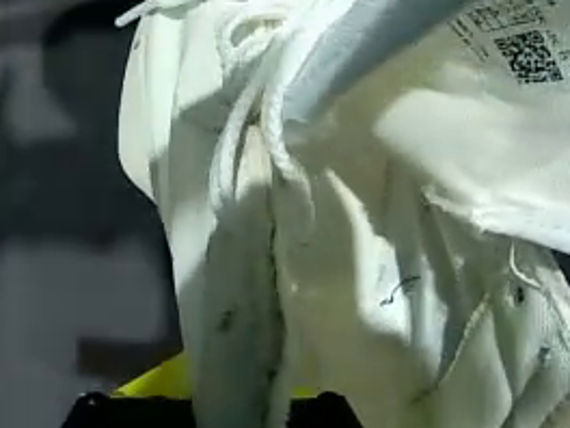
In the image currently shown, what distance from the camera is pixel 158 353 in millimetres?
173

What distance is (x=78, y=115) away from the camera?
0.622 ft

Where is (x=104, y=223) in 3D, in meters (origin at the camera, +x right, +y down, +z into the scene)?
(-0.075, 0.005, 0.182)

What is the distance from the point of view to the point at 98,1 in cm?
20.1

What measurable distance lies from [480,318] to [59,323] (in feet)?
0.580

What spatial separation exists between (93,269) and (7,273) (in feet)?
0.143

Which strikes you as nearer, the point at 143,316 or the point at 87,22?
the point at 143,316

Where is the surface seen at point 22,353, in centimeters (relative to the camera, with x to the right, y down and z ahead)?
(-11.3, 6.3, 17.0)

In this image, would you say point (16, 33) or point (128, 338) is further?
point (16, 33)

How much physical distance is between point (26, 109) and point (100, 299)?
0.323 feet

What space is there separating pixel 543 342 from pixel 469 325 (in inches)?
1.43

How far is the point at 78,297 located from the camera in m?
0.176

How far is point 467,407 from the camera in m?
0.176

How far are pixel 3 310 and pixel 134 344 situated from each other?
65 mm

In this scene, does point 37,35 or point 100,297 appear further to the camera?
point 37,35

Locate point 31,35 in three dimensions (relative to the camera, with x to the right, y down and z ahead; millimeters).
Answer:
(-129, -92, 196)

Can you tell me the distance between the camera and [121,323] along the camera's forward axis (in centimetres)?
17.5

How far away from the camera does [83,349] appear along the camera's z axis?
0.172m

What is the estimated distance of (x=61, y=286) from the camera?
176mm

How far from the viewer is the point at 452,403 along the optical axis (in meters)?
0.177

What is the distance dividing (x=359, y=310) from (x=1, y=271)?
0.156 m
